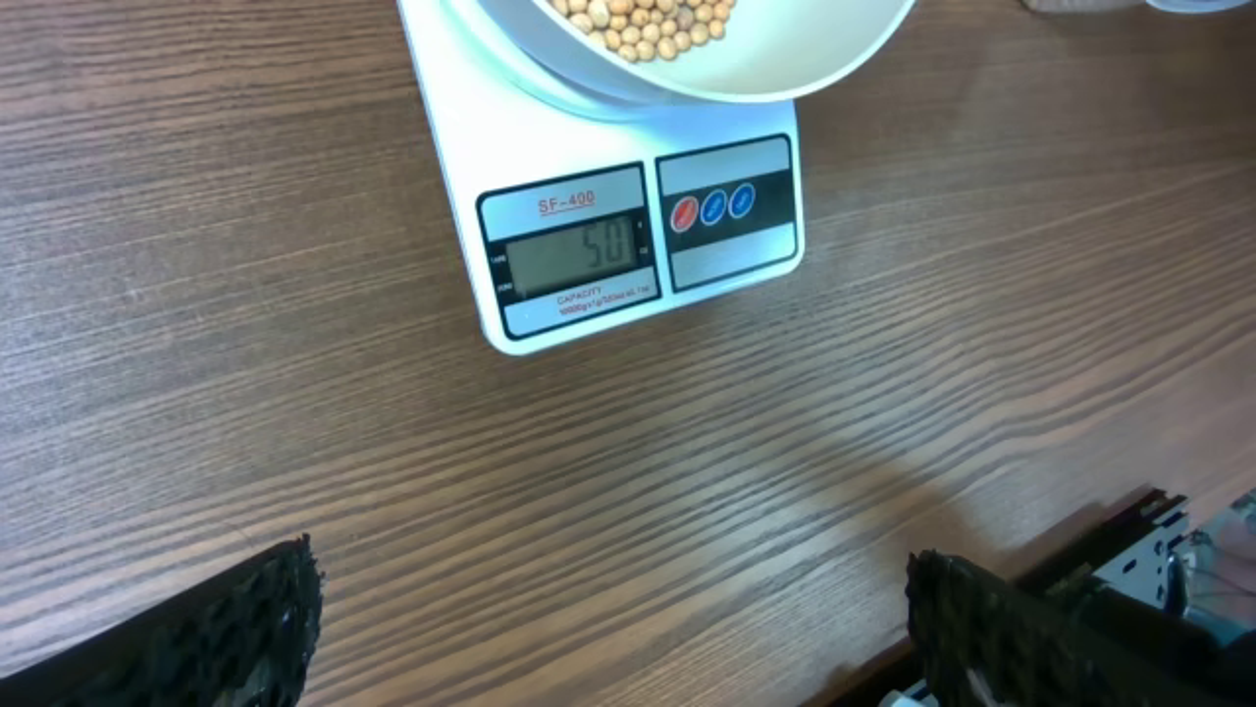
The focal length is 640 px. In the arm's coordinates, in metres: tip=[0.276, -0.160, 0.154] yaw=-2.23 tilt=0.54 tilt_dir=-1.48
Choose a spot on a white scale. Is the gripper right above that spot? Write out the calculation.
White scale: at (625, 203)
Going straight down, the gripper lands at: (453, 400)
Gap right in the image ≈ 0.063 m
Gap up in the image ≈ 0.077 m
Image right, in the arm's axes = (cos(yaw), sin(yaw)) = (cos(-2.23), sin(-2.23)) = (-0.612, -0.790)
Image up, in the arm's axes = (-sin(yaw), cos(yaw)) = (0.790, -0.612)
Move = gap right × image right + gap up × image up = 0.063 × (-0.612, -0.790) + 0.077 × (0.790, -0.612) = (0.022, -0.097) m
Goal = tip + move = (0.276, -0.160) + (0.022, -0.097) = (0.298, -0.257) m
Distance to move = √(0.022² + (-0.097)²) = 0.099 m
Lined up (within 0.02 m)? 0.099 ≥ 0.02, so no
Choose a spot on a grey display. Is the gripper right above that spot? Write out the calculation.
Grey display: at (560, 258)
Going straight down, the gripper lands at: (453, 400)
Gap right in the image ≈ 0.037 m
Gap up in the image ≈ 0.055 m
Image right, in the arm's axes = (cos(yaw), sin(yaw)) = (cos(-2.23), sin(-2.23)) = (-0.612, -0.790)
Image up, in the arm's axes = (-sin(yaw), cos(yaw)) = (0.790, -0.612)
Move = gap right × image right + gap up × image up = 0.037 × (-0.612, -0.790) + 0.055 × (0.790, -0.612) = (0.021, -0.063) m
Goal = tip + move = (0.276, -0.160) + (0.021, -0.063) = (0.297, -0.223) m
Distance to move = √(0.021² + (-0.063)²) = 0.066 m
Lined up (within 0.02 m)? 0.066 ≥ 0.02, so no
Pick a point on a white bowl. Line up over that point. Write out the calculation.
White bowl: at (795, 42)
Going straight down, the gripper lands at: (453, 400)
Gap right in the image ≈ 0.103 m
Gap up in the image ≈ 0.127 m
Image right, in the arm's axes = (cos(yaw), sin(yaw)) = (cos(-2.23), sin(-2.23)) = (-0.612, -0.790)
Image up, in the arm's axes = (-sin(yaw), cos(yaw)) = (0.790, -0.612)
Move = gap right × image right + gap up × image up = 0.103 × (-0.612, -0.790) + 0.127 × (0.790, -0.612) = (0.037, -0.159) m
Goal = tip + move = (0.276, -0.160) + (0.037, -0.159) = (0.313, -0.319) m
Distance to move = √(0.037² + (-0.159)²) = 0.163 m
Lined up before moving (within 0.02 m)? 0.163 ≥ 0.02, so no
